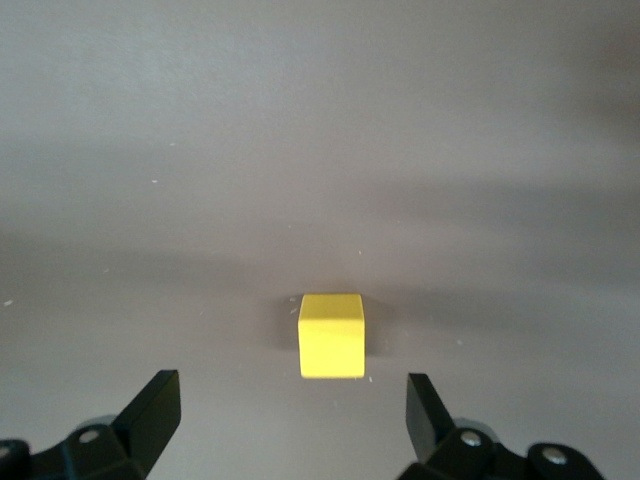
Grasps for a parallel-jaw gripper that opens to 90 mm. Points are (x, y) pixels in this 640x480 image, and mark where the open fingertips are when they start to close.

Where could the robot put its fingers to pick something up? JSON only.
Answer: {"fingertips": [[290, 328], [375, 329]]}

